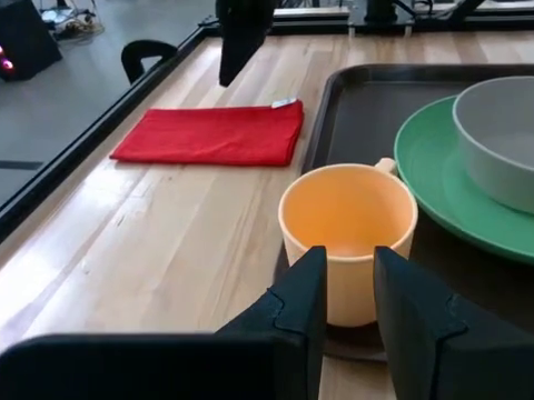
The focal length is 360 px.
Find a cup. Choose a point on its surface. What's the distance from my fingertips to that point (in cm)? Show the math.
Where the fingertips would meet: at (355, 266), depth ≈ 11.0 cm
Cup: at (347, 211), depth ≈ 27.4 cm
Ahead = object depth − fingertip depth = 27.4 − 11.0 = 16.4 cm
Right of the fingertips ≈ 0.9 cm
Down from the fingertips ≈ -1.3 cm
Distance = √(ahead² + right² + down²) = √(16.4² + 0.9² + (-1.3)²) = 16.5 cm
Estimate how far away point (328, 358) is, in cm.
24.9
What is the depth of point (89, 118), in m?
2.298
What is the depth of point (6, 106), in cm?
251.4
